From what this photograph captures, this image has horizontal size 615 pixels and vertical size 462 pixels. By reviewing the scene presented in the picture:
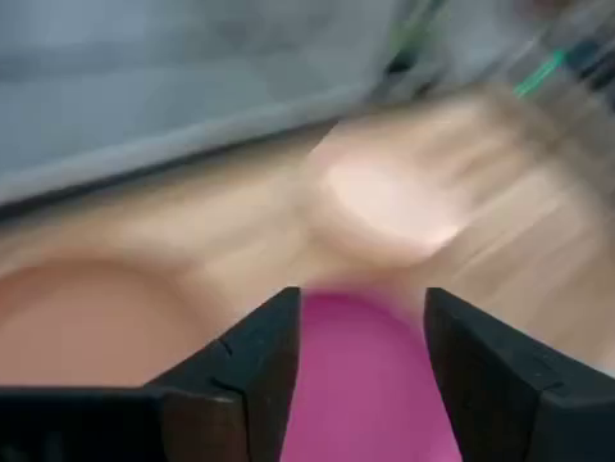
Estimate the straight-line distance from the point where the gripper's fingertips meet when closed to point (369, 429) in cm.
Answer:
26.2

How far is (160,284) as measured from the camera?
35.5cm

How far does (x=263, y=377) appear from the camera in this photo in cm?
6.5

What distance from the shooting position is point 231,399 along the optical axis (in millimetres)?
53

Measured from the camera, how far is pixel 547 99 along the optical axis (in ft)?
2.358

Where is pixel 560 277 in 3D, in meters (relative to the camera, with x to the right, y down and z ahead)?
(0.312, 0.058, 0.491)

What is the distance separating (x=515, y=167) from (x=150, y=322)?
1.742 feet

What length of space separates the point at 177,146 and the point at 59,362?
22.1 cm

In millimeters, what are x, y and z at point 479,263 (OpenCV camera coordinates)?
(199, 38, 468)

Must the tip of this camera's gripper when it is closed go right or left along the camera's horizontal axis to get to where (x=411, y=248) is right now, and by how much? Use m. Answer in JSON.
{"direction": "right", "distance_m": 0.099}

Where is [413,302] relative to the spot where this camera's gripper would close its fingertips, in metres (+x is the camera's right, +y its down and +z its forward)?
(0.091, 0.052, 0.304)

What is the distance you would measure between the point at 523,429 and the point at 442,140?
566mm

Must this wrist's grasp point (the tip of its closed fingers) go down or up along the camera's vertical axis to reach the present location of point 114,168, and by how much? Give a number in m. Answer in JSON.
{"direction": "up", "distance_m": 0.077}

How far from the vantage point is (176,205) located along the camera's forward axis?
0.402m

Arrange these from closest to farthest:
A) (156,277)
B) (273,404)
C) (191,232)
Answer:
(273,404)
(156,277)
(191,232)

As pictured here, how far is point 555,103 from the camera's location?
2.355 feet

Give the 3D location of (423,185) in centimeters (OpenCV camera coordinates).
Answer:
(14.6, -5.7, 51.5)

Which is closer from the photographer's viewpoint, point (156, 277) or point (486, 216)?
point (156, 277)

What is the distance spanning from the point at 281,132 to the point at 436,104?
27.9cm

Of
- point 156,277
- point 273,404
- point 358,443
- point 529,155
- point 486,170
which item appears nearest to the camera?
point 273,404

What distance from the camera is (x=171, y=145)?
1.390 feet

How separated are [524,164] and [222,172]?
17.62 inches

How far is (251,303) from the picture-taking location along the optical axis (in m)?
0.367

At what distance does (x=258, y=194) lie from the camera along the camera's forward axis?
43.6 centimetres

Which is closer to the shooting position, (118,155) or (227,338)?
(227,338)

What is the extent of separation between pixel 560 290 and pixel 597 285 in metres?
0.067

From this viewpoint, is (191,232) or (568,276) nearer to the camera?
(191,232)
